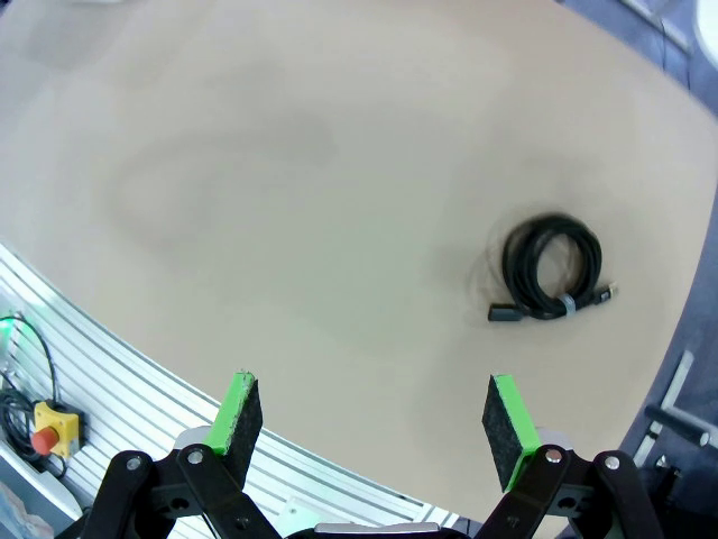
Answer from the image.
How far into the scene is the red stop button located at (45, 427), counting from the camera? Roughly is fine.
Answer:
around 49 cm
camera to point (507, 19) distance pls
Roughly is fine.
Answer:
around 38 cm
Find the real distance, not the image one, between the red stop button located at (45, 427) and point (507, 19). Roughly is fine.
Answer:
around 88 cm
Depth to point (62, 199), please. Roughly is fine.
Answer:
around 40 cm
Tell me the distance from the viewpoint to point (278, 154). Roughly is fine.
Answer:
around 39 cm
Point (624, 409) is how far from the camera? Roughly is fine.
Answer:
around 37 cm
What distance is point (407, 116) from the camera at? Roughly is fine.
Answer:
around 38 cm
